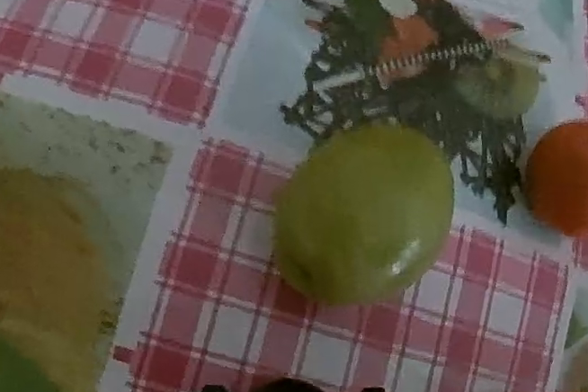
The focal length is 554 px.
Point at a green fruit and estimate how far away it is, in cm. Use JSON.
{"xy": [365, 212], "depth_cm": 11.6}
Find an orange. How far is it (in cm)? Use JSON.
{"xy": [582, 176], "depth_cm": 13.8}
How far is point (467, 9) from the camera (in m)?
0.171
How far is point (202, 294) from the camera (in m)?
0.138
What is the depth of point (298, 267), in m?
0.121
